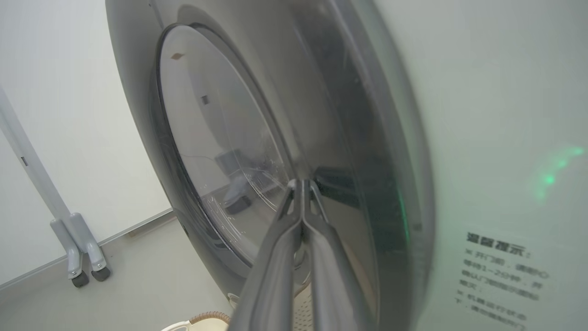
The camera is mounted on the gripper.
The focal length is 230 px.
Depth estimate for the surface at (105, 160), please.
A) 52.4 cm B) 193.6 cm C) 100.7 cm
C
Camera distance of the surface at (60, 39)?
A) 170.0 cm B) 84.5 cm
B
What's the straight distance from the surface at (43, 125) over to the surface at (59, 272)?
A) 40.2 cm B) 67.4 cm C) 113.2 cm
B
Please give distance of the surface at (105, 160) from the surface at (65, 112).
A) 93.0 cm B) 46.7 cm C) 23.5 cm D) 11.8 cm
C
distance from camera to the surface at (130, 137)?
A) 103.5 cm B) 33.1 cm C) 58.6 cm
A
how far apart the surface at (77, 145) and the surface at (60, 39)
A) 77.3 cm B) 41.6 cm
B
